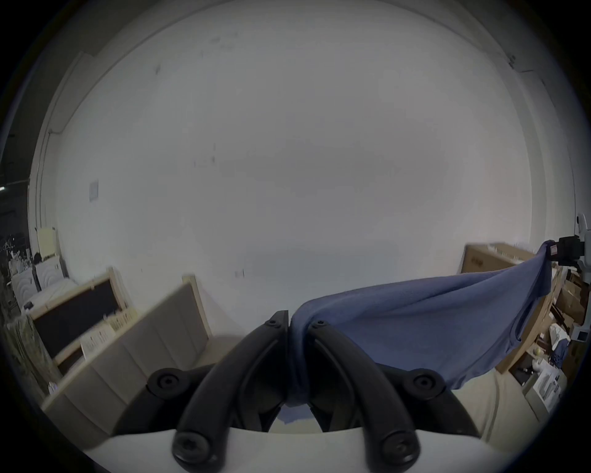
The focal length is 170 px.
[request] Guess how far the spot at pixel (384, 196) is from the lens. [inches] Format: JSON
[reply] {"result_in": 28.0}
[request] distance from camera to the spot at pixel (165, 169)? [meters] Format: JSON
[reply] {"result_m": 0.731}
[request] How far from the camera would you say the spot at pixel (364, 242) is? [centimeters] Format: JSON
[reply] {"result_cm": 75.6}
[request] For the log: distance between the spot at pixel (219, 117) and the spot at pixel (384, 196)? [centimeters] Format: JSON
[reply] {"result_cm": 87.5}
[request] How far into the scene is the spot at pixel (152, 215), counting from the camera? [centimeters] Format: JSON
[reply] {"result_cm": 78.0}
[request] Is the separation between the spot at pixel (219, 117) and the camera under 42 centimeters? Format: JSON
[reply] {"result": false}
